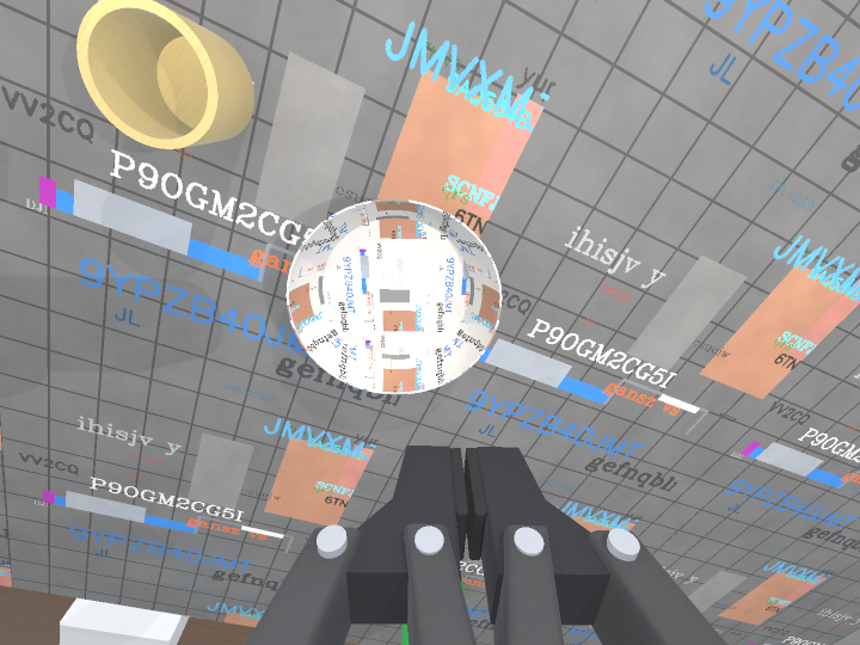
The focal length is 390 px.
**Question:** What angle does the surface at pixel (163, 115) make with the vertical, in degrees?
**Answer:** 2°.

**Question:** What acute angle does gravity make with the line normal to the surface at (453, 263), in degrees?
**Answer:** 0°.

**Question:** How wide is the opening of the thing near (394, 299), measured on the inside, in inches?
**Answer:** 5 in.

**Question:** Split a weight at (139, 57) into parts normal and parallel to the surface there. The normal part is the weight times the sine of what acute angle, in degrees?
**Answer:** 2°.

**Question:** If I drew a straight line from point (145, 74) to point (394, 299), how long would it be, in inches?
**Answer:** 7 in.

